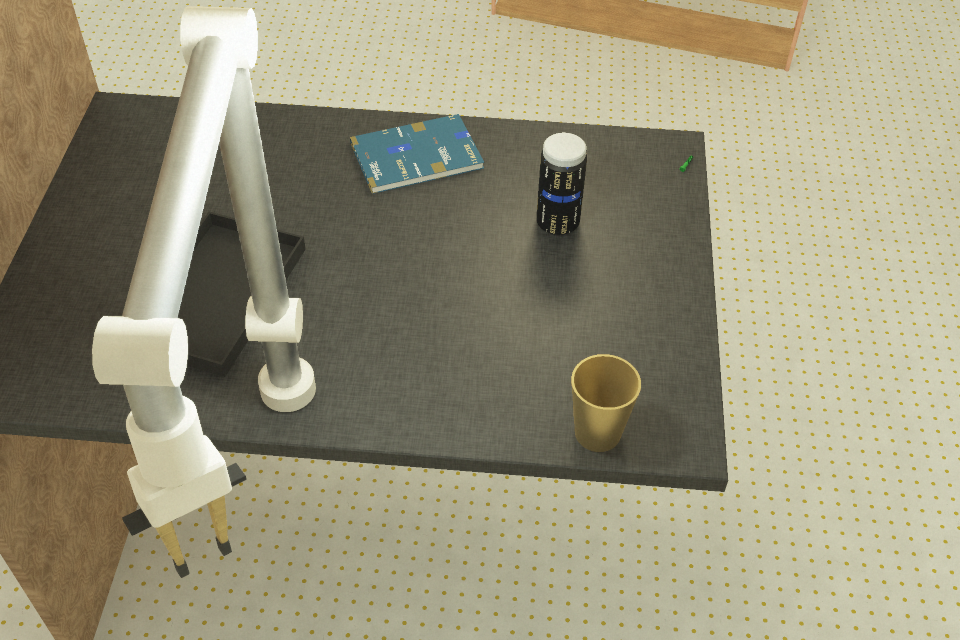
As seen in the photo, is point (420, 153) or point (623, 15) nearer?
point (420, 153)

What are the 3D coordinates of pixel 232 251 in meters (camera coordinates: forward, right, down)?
(1.627, -0.361, -0.100)

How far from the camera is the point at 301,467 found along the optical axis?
228.9 centimetres

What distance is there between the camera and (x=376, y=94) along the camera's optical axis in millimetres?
3084

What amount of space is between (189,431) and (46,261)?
809 millimetres

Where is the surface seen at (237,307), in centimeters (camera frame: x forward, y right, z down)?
(155.7, -33.8, -1.7)

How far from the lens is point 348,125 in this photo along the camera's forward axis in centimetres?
182.0

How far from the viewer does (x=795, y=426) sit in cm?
237.4

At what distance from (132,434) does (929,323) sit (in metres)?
2.115

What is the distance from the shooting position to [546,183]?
1591 mm

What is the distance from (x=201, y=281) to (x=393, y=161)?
361mm

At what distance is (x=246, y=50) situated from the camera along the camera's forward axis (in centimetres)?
102.6

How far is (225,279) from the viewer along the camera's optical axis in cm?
159.1

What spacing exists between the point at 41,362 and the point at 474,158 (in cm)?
70.5

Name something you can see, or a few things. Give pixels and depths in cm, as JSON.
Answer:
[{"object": "jar", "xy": [561, 183], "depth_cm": 157.7}, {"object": "cup", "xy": [607, 391], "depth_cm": 141.4}]

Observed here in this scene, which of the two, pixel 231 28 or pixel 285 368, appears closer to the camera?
pixel 231 28

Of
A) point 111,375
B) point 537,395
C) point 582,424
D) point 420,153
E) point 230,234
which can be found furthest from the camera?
point 420,153

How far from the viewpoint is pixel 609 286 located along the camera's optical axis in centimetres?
159.7
